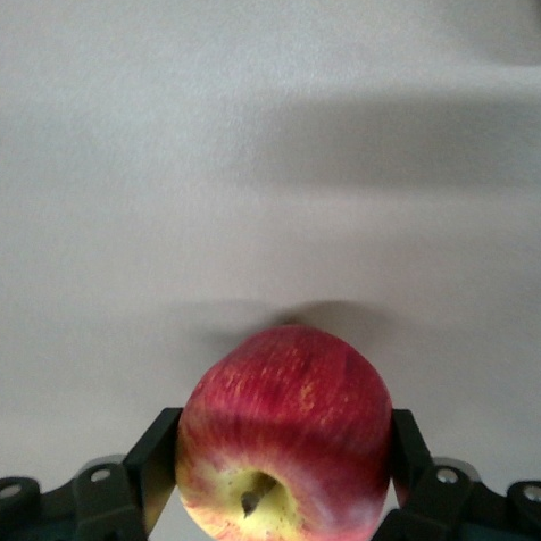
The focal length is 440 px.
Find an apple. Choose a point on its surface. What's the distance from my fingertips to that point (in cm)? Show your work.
Where the fingertips would meet: at (286, 440), depth ≈ 16.4 cm
Apple: at (283, 439), depth ≈ 11.6 cm
Forward = object depth − fingertip depth = 11.6 − 16.4 = -4.8 cm
Right of the fingertips ≈ 0.2 cm
Down from the fingertips ≈ -1.9 cm
Straight-line distance = √(forward² + right² + down²) = √((-4.8)² + 0.2² + (-1.9)²) = 5.2 cm
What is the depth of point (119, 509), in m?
0.092
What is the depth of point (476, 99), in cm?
15.4
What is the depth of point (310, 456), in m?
0.116
